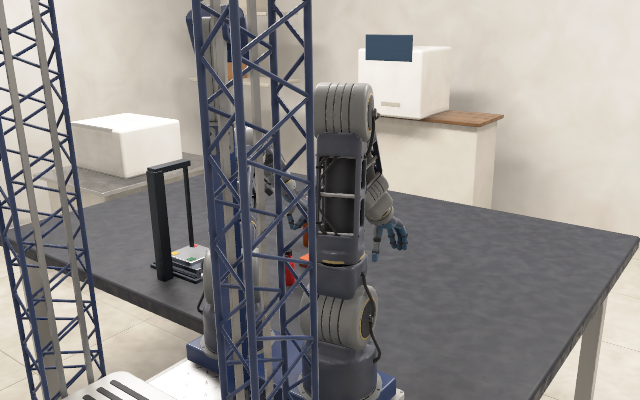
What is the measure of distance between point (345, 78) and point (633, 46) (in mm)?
2290

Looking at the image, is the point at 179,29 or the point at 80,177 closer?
the point at 80,177

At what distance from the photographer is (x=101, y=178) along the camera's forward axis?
3.631m

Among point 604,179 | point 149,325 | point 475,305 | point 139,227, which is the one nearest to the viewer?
point 475,305

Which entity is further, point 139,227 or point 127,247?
point 139,227

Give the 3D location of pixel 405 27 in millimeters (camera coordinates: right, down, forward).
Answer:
(687, -1386, 4805)

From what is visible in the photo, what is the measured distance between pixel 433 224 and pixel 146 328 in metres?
1.685

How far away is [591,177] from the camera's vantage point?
4224 millimetres

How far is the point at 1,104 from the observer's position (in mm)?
4465

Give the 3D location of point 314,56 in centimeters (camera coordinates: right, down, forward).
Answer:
(-5.0, -130.1, 542.1)

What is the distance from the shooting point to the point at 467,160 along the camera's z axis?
12.968ft

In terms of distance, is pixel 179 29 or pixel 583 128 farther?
pixel 179 29

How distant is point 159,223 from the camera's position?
178.9cm

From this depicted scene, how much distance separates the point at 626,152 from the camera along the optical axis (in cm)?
404.6

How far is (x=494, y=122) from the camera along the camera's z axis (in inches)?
160.47

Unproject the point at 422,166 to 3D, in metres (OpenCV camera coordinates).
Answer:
(0.715, -0.234, 4.169)

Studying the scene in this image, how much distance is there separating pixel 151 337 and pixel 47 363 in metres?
0.668

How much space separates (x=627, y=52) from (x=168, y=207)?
3130 millimetres

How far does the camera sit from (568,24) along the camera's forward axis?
4067 mm

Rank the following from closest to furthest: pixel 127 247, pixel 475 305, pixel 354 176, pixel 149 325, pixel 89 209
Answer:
pixel 354 176 → pixel 475 305 → pixel 127 247 → pixel 89 209 → pixel 149 325

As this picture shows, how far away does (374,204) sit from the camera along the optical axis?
1319 mm

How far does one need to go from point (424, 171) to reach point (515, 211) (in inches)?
37.53

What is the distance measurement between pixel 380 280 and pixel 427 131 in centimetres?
241.9
